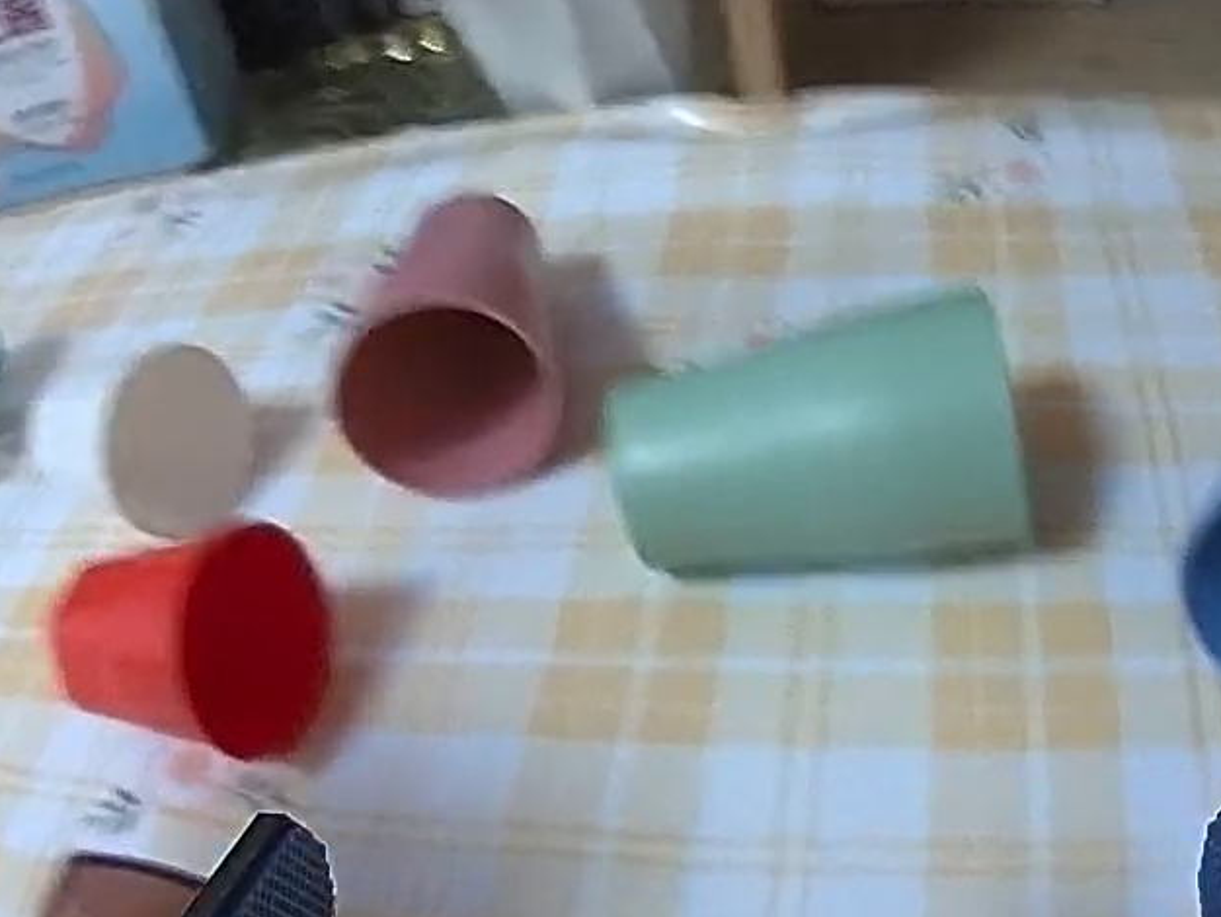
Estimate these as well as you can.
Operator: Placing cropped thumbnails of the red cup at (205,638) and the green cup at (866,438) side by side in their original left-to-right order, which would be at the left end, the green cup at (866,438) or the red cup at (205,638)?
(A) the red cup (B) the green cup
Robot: A
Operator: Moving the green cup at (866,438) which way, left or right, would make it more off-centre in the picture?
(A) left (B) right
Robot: B
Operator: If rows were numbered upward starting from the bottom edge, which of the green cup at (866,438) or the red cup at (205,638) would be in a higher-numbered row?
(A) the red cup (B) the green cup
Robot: B
